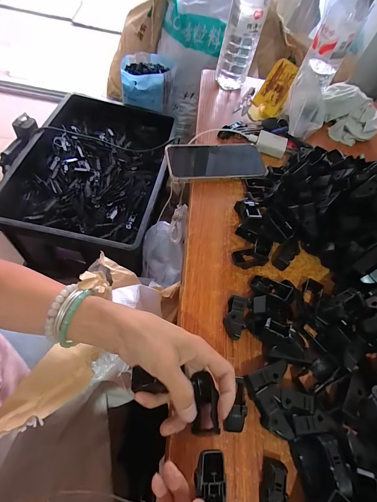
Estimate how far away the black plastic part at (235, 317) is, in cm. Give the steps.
Edges: (237, 295), (232, 340)
True size ≈ 5.3 cm
Size in pixels = √((237 − 232)² + (340 − 295)²) = 45 px
Focal length ≈ 270 px
Distance = focal length × true size ÷ size in pixels = 270 × 5.3 ÷ 45 = 31.8 cm
